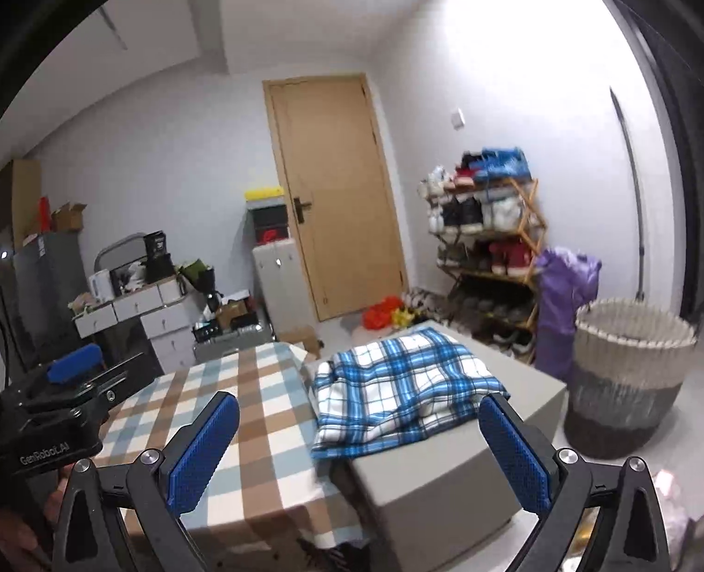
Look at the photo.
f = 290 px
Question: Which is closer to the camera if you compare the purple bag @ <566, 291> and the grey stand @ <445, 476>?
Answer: I'd say the grey stand.

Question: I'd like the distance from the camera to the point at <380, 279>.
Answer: It's about 237.8 centimeters away.

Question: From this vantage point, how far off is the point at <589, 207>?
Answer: The camera is 78.9 centimeters from the point at <589, 207>.

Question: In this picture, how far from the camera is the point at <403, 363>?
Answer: Approximately 42.7 centimeters.

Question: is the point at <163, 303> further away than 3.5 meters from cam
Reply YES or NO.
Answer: NO

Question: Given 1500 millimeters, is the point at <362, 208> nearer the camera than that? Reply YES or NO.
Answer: NO

